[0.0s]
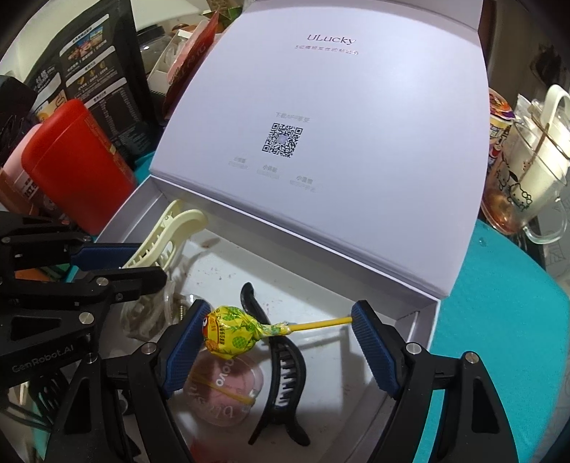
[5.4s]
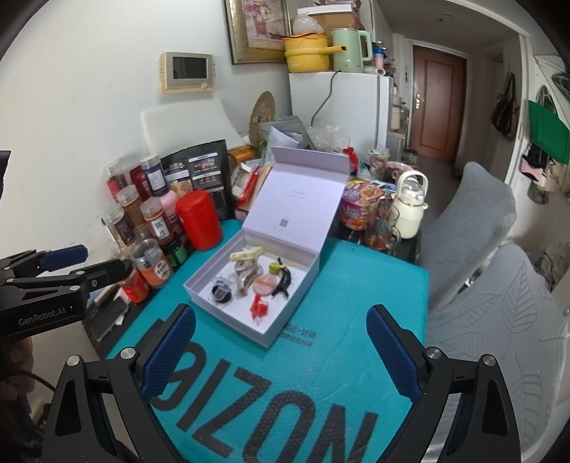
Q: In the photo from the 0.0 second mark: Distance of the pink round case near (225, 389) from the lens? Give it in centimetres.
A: 10.8 centimeters or so.
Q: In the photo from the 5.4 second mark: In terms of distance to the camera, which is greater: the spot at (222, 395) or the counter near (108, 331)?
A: It's the counter near (108, 331).
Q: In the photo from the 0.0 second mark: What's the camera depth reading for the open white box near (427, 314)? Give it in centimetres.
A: It's about 9.2 centimeters away.
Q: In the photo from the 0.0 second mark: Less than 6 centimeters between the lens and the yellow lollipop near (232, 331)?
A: no
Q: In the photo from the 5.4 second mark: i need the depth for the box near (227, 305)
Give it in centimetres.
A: 46.3 centimeters.
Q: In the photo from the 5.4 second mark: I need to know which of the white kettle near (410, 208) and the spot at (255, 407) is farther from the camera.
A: Farther: the white kettle near (410, 208)
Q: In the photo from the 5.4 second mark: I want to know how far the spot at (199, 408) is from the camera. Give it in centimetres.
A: Somewhere near 28.1 centimeters.
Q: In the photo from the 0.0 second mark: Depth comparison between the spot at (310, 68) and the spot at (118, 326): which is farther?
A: The spot at (118, 326), by depth.
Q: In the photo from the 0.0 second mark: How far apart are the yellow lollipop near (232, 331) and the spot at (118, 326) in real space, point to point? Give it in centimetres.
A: About 14.2 centimeters, straight-line.
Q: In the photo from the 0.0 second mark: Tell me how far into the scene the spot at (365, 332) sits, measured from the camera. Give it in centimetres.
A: I'd estimate 9.0 centimeters.
